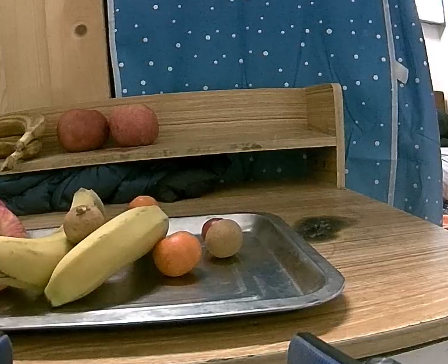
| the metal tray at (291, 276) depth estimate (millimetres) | 271 |
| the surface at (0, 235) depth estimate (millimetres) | 248 |
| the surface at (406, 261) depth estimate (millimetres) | 284 |
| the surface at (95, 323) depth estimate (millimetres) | 190 |
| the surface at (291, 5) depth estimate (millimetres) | 624 |
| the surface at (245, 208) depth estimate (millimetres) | 470 |
